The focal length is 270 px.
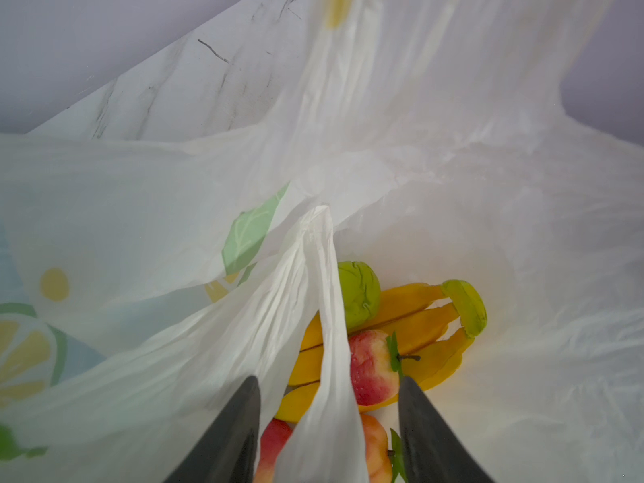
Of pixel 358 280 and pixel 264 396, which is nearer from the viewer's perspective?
pixel 264 396

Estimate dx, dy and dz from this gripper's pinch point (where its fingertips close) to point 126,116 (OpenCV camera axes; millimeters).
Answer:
(-283, -218, 304)

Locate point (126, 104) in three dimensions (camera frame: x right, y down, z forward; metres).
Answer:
(-0.285, -0.188, 0.405)

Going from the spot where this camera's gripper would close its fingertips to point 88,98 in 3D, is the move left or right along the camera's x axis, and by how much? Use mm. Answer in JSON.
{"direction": "left", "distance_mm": 341}

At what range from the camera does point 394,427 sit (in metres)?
0.220

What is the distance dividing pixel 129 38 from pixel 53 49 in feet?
0.319

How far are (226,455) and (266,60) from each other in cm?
52.2

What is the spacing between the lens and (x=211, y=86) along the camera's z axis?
431 mm

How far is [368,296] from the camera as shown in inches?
9.72

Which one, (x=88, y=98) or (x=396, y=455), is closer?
(x=396, y=455)

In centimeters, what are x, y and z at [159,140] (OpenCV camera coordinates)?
(-22.9, -13.3, 39.0)

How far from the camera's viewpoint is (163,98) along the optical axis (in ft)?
1.363

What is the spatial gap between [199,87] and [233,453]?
481 mm

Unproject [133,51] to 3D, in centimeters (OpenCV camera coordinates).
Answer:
(-29.7, -28.1, 43.6)

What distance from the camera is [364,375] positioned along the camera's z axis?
0.673 feet

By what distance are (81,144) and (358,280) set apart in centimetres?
41.1

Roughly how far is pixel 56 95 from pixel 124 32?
0.130 meters

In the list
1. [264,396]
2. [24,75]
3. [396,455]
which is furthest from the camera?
[24,75]

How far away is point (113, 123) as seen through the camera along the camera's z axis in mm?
392

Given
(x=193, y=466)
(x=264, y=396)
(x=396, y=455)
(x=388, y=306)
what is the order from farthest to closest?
1. (x=388, y=306)
2. (x=396, y=455)
3. (x=264, y=396)
4. (x=193, y=466)

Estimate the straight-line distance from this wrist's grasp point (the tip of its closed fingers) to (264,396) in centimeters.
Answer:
3.7

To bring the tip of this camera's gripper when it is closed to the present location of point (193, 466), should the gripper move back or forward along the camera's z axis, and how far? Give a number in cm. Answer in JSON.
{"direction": "back", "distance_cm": 3.3}

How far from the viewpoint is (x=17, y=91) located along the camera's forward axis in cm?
36.1

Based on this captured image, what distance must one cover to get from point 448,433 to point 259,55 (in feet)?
1.773

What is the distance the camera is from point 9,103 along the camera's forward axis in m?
0.361

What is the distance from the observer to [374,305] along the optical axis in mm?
246

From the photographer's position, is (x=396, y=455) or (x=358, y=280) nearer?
(x=396, y=455)
